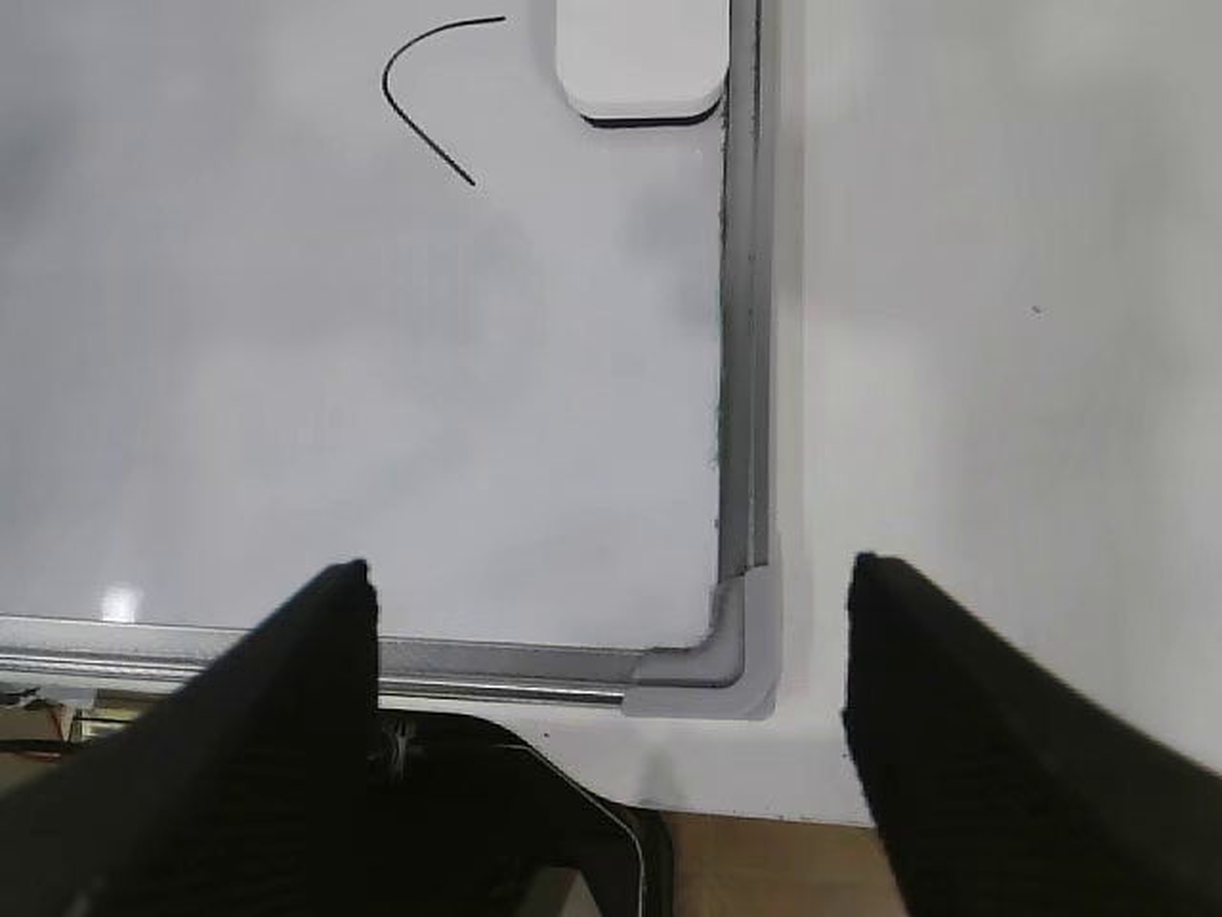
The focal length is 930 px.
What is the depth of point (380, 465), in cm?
32.9
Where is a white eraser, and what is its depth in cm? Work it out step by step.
Position in the image: (646, 62)
Edge pixels: (556, 61), (728, 61)
Size in the image = 728 − 556 = 172 px
Actual size ≈ 6.0 cm
Depth = focal length × actual size / size in the image = 930 × 6.0 / 172 = 32.4 cm
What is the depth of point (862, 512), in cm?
31.8
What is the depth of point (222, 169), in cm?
36.0
